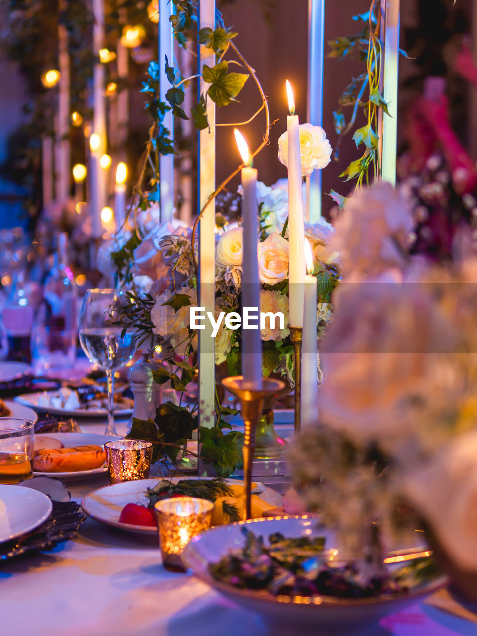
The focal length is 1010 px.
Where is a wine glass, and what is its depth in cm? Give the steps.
Pixel: (106, 338)
Opposite edges: (101, 289), (115, 434)
Apparent span = sqrt((115 - 101)**2 + (434 - 289)**2) = 146 px
Physical span ~ 22.1 cm
Distance = focal length * physical span / apparent span = 1010 * 22.1 / 146 = 152.9 cm
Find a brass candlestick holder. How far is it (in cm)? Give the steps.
Pixel: (250, 421)
Opposite edges: (243, 376), (245, 520)
Apparent span = sqrt((245 - 243)**2 + (520 - 376)**2) = 144 px
Physical span ~ 13.0 cm
Distance = focal length * physical span / apparent span = 1010 * 13.0 / 144 = 91.2 cm
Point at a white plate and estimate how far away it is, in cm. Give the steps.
Pixel: (136, 494)
Opposite edges: (81, 504), (274, 490)
Apparent span = sqrt((274 - 81)**2 + (504 - 490)**2) = 194 px
Physical span ~ 22.0 cm
Distance = focal length * physical span / apparent span = 1010 * 22.0 / 194 = 114.5 cm
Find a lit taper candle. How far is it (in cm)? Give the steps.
Pixel: (250, 266)
Opposite edges: (235, 128), (252, 386)
Apparent span = sqrt((252 - 235)**2 + (386 - 128)**2) = 259 px
Physical span ~ 23.6 cm
Distance = focal length * physical span / apparent span = 1010 * 23.6 / 259 = 92.0 cm
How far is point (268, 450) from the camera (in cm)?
134.7
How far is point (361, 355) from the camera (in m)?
0.703
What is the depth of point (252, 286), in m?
0.925
